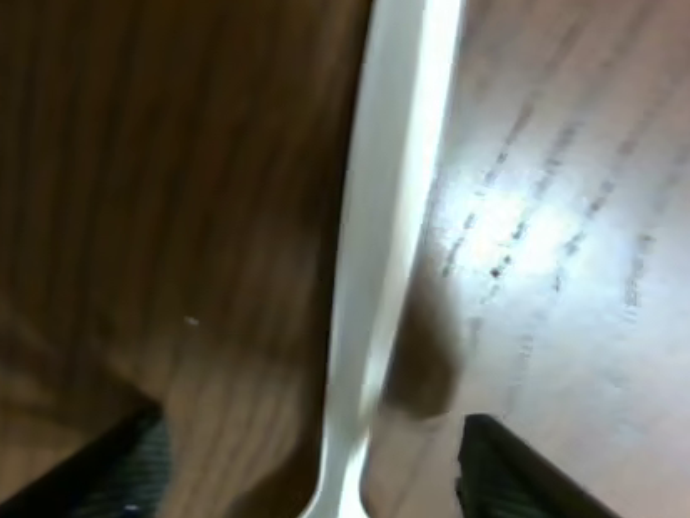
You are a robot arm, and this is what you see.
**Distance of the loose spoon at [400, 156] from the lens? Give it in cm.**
7.3cm

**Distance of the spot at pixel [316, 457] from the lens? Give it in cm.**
10.2cm

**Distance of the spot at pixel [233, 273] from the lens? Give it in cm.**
7.9cm

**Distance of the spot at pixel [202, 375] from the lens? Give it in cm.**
8.8cm

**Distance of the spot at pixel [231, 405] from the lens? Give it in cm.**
9.2cm

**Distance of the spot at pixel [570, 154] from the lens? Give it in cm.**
7.7cm

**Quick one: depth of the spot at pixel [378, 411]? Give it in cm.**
9.8cm

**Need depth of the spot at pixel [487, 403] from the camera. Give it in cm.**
10.1cm

